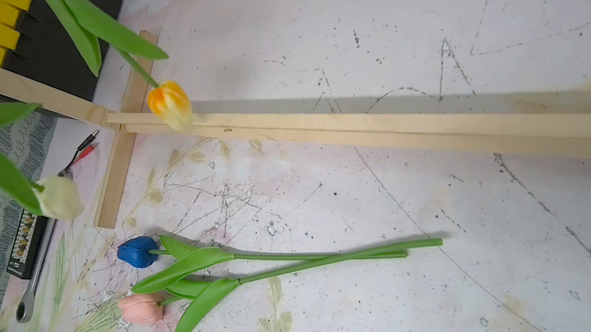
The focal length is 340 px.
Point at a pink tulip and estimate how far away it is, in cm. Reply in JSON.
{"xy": [141, 310], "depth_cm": 35.4}
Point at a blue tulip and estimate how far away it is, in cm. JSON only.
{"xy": [134, 250], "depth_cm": 37.8}
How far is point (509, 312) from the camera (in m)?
0.21
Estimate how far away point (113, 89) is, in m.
0.55
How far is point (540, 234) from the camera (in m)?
0.21
